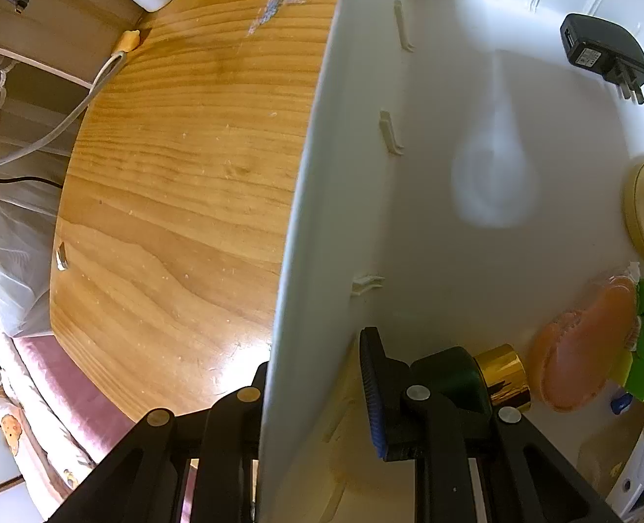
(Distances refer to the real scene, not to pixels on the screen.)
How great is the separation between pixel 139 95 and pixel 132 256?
0.12 m

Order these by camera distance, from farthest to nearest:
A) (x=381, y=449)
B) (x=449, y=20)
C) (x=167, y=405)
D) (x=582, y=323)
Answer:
1. (x=167, y=405)
2. (x=449, y=20)
3. (x=582, y=323)
4. (x=381, y=449)

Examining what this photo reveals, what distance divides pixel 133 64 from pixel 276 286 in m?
0.23

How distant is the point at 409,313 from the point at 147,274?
158mm

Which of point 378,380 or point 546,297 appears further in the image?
point 546,297

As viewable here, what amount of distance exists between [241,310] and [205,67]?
157 mm

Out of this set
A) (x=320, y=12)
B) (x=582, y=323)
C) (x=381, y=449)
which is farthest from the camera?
(x=320, y=12)

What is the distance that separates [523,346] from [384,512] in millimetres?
126

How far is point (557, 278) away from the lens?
0.11 meters

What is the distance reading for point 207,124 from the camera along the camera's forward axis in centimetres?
15.6

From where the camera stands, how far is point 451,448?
0.05 m

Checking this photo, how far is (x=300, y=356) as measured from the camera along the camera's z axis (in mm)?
68

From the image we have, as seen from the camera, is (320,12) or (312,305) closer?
(312,305)

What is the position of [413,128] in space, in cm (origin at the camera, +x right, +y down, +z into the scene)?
(4.1, -6.0, 12.1)

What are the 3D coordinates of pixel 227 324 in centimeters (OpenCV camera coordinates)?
(-5.1, 3.4, 15.5)

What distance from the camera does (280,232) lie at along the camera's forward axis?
0.14 metres

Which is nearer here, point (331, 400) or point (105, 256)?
point (331, 400)

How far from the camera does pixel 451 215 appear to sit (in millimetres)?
119

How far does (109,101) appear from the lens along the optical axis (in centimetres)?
18.7

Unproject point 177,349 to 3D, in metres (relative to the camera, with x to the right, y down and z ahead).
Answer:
(-0.090, 0.054, 0.166)

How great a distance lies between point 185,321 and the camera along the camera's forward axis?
0.16 meters

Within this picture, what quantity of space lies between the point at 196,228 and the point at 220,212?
0.72 inches

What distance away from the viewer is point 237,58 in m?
0.15
